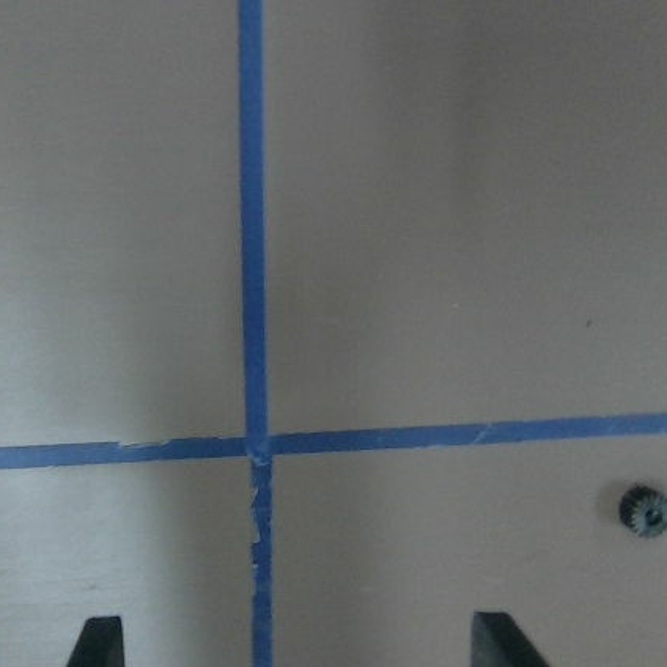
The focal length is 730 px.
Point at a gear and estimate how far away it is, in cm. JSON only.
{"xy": [645, 510], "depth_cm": 32.3}
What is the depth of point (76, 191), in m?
0.292
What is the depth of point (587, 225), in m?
0.304
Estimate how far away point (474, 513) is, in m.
0.323
